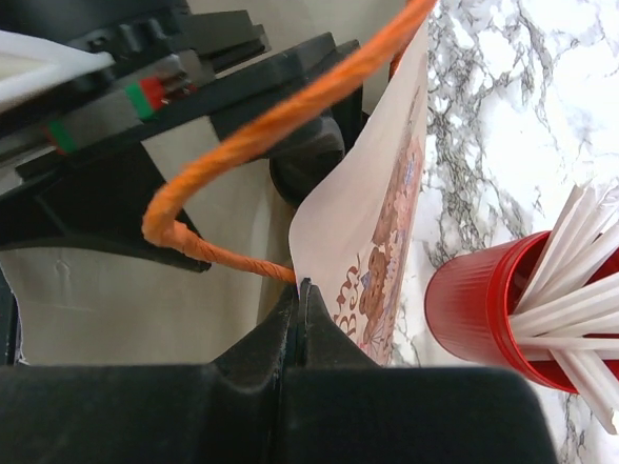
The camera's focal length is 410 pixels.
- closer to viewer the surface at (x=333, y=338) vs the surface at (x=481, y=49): The surface at (x=333, y=338).
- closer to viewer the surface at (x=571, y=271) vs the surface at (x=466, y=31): The surface at (x=571, y=271).
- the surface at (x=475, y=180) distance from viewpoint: 43.0 centimeters.
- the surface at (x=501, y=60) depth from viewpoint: 45.6 centimeters.
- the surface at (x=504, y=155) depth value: 43.7 centimeters.
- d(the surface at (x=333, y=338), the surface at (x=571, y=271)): 24.8 centimeters.
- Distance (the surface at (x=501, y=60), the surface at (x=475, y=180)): 14.6 centimeters.
